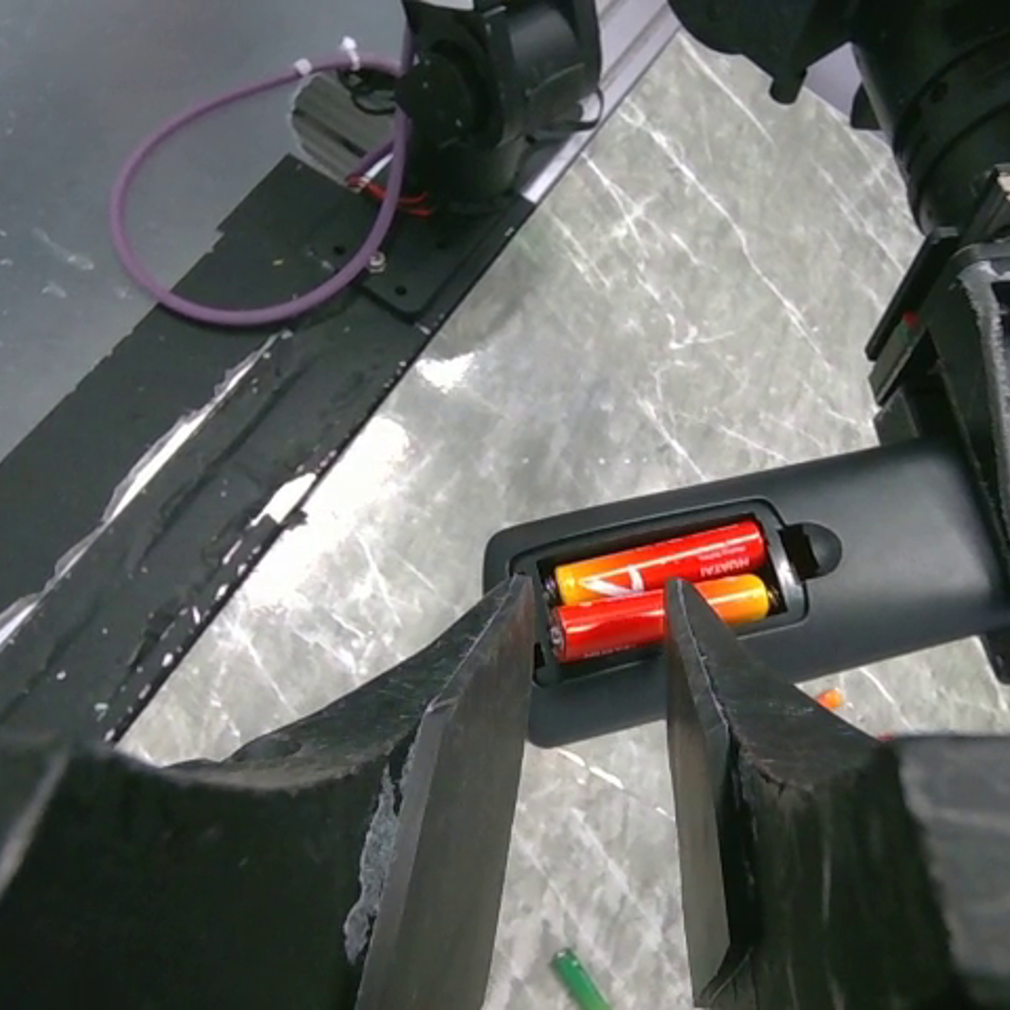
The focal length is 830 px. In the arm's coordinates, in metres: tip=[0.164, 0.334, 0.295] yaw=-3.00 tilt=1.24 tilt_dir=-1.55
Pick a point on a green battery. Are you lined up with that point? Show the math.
Green battery: pixel (569, 966)
Where the gripper would land if lowered vertically: (581, 612)
Gap right in the picture ≈ 0.068 m
Gap up in the picture ≈ -0.110 m
Picture right, in the arm's axes = (cos(yaw), sin(yaw)) = (cos(-3.00), sin(-3.00)) = (-0.990, -0.141)
Picture up, in the arm's axes = (-sin(yaw), cos(yaw)) = (0.141, -0.990)
Move = gap right * picture right + gap up * picture up = 0.068 * (-0.990, -0.141) + (-0.110) * (0.141, -0.990) = (-0.083, 0.099) m
New position = tip + move = (0.164, 0.334) + (-0.083, 0.099) = (0.081, 0.433) m
Length of the move = sqrt((-0.083)^2 + 0.099^2) = 0.129 m
Lined up (within 0.02 m)? 0.129 >= 0.02, so no
